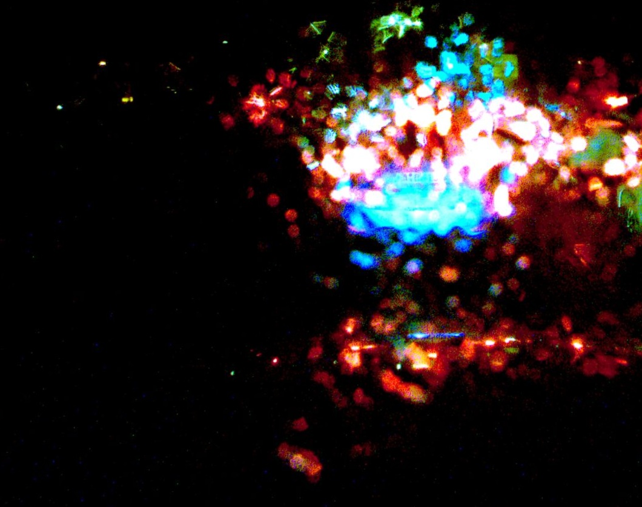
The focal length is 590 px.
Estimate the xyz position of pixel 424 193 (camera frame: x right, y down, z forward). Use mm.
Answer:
(975, -531, 5658)

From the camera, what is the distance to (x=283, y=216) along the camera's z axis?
899 centimetres

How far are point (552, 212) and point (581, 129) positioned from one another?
1.81 meters

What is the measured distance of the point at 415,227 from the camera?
5718 millimetres

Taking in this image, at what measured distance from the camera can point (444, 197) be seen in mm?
5620

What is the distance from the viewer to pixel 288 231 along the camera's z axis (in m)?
8.01

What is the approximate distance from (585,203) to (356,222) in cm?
505

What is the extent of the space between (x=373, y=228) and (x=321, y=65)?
1029 centimetres

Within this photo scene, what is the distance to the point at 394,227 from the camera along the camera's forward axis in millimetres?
5714

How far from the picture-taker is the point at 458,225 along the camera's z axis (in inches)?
224

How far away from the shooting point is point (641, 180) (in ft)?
17.2

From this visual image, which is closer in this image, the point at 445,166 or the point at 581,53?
the point at 445,166

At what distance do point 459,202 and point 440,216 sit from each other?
23 cm

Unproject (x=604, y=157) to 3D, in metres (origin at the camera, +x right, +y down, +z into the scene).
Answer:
(4.61, -1.42, 8.99)

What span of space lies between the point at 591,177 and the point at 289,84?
1829 inches

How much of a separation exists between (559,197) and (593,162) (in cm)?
84

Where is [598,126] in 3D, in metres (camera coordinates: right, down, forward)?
(4.53, -1.91, 8.92)

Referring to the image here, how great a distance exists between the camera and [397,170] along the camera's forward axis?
568cm

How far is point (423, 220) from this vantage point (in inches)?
223
